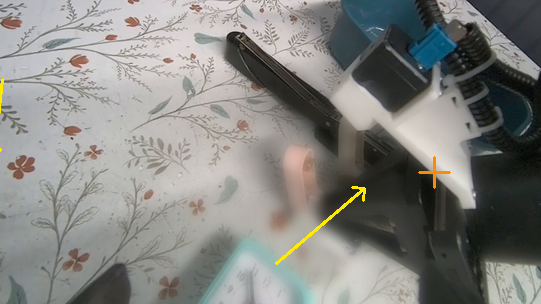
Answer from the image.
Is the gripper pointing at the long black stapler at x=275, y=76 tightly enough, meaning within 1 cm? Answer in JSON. {"value": false}
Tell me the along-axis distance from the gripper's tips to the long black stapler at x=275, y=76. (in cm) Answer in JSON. {"value_cm": 23.1}
